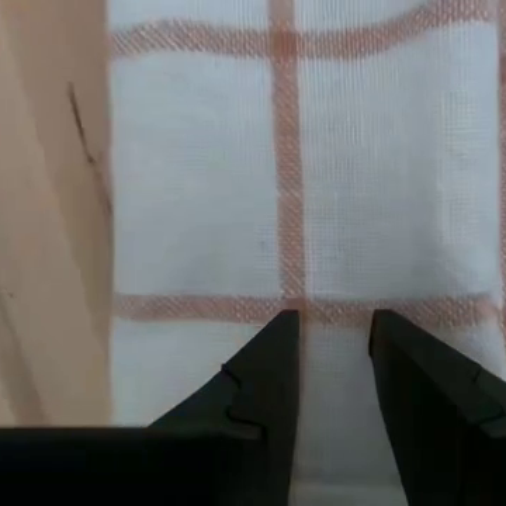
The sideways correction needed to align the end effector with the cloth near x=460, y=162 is 1.2 in to the right.
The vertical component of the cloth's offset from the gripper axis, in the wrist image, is 1.5 in up.
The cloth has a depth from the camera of 4.4 in.
